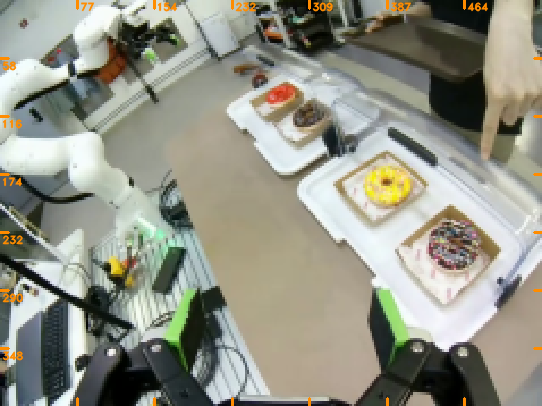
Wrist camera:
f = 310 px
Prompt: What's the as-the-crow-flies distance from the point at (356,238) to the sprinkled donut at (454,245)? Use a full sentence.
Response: The distance separating the point at (356,238) and the sprinkled donut at (454,245) is roughly 18.4 cm.

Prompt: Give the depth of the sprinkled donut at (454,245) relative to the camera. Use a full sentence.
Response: Measured from the camera, the sprinkled donut at (454,245) is 44.9 cm away.

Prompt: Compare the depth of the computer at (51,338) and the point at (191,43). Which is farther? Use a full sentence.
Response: Comparing the computer at (51,338) with the point at (191,43), the object at greater depth is the point at (191,43).

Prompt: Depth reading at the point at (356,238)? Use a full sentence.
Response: The range from the camera to the point at (356,238) is 56.1 cm.

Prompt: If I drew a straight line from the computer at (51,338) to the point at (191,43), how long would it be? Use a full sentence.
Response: The Euclidean distance from the computer at (51,338) to the point at (191,43) measures 396.6 cm.

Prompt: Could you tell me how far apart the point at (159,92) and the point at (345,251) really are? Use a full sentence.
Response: A string stretched from the point at (159,92) to the point at (345,251) would measure 409.6 cm.

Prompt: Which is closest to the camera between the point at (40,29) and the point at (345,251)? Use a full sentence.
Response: In the comparison between the point at (40,29) and the point at (345,251), the closer to the camera is the point at (345,251).

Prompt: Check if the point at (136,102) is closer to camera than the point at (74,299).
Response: No.

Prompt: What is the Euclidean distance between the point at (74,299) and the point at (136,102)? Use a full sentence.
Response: The distance of the point at (74,299) from the point at (136,102) is about 394.2 cm.

